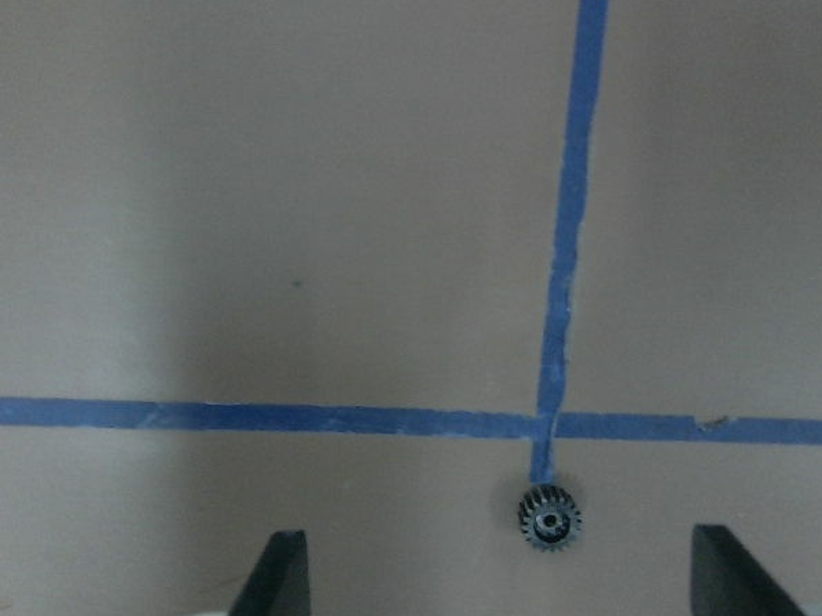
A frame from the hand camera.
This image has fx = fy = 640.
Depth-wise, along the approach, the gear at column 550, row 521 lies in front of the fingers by 73 mm.
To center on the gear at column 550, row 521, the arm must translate right.
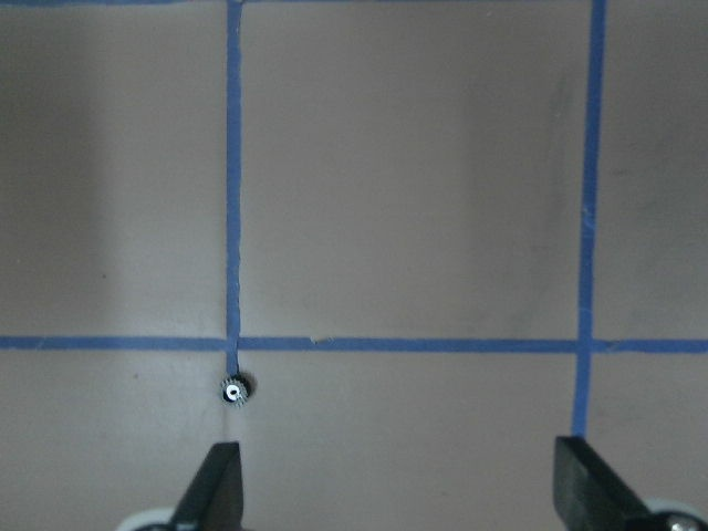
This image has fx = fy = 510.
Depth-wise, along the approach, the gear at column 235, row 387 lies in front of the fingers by 199 mm.
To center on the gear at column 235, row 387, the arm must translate left.
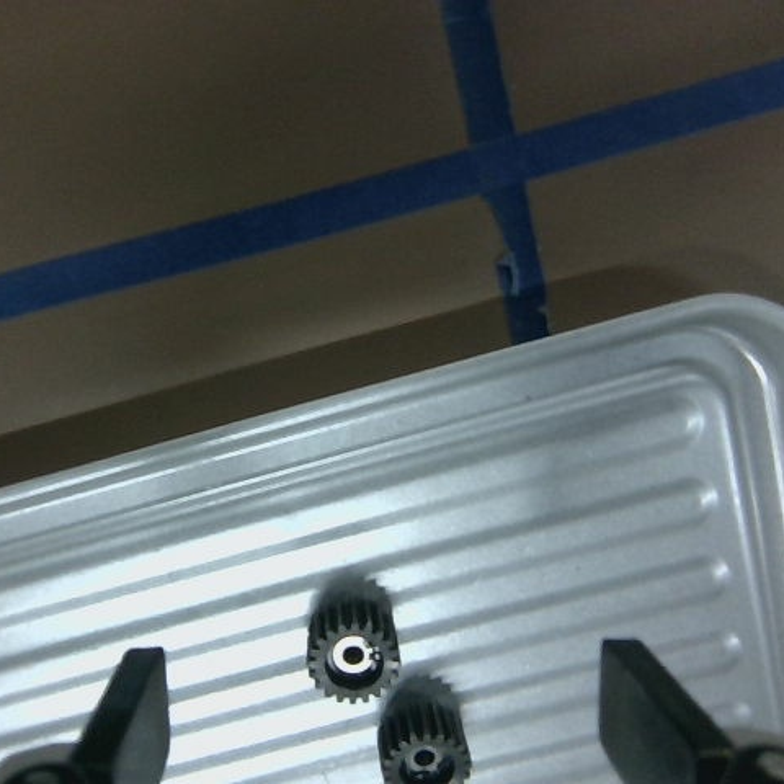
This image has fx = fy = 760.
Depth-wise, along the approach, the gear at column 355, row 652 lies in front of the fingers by 17 mm.
